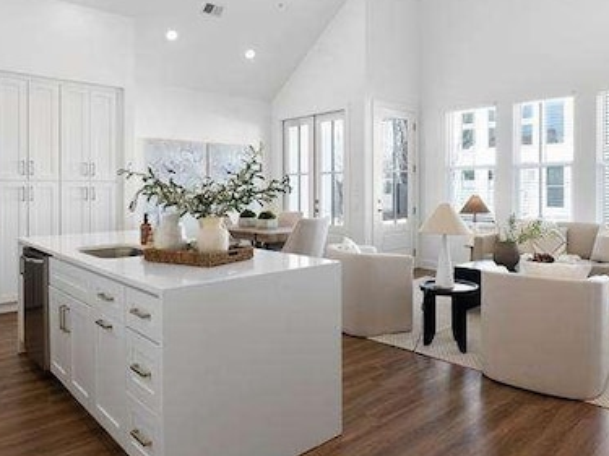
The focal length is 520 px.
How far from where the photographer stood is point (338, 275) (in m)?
2.62

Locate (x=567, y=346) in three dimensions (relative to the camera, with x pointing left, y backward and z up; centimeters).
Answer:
(-157, -305, -70)

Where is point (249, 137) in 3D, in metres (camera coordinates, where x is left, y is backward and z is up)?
(0.87, -8.26, 1.47)

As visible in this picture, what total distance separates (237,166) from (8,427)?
557 cm

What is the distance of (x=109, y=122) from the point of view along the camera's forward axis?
615cm

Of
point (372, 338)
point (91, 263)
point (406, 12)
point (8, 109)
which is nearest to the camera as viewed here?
point (91, 263)

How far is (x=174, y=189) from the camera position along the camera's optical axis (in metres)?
2.71

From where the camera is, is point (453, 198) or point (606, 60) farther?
point (453, 198)

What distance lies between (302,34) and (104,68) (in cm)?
284

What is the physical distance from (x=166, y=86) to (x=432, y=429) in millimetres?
6047

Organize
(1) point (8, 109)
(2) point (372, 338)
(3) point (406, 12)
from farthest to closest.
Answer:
1. (3) point (406, 12)
2. (1) point (8, 109)
3. (2) point (372, 338)

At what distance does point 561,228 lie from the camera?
6013mm

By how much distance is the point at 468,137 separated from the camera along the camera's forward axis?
7236 millimetres

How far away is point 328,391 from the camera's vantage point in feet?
8.68

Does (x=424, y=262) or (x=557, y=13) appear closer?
(x=557, y=13)

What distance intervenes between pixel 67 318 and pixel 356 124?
4.81m

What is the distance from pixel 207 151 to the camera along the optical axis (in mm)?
7769

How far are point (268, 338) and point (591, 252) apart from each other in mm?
4649

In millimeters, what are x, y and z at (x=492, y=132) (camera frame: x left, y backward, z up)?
(-2605, -6931, 1329)

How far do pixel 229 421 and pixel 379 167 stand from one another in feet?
17.5

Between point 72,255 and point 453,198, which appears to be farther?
point 453,198

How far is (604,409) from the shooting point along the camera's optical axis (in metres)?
2.93

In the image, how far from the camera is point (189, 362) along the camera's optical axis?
2.10 metres
